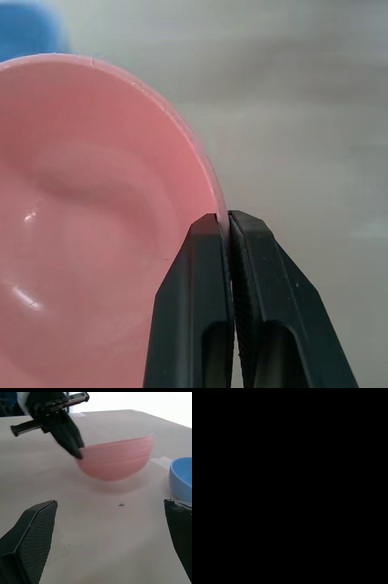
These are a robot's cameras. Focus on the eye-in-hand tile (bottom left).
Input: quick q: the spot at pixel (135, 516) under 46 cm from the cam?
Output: Yep
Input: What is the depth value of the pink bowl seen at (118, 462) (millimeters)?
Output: The depth is 230 mm.
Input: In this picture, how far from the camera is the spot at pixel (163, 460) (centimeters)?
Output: Close to 41.0 cm.
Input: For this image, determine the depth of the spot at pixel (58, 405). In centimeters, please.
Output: I'd estimate 21.5 cm.
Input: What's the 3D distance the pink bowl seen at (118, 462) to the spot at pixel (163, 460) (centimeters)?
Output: My estimate is 23.2 cm.
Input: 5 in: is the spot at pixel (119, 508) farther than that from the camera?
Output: Yep
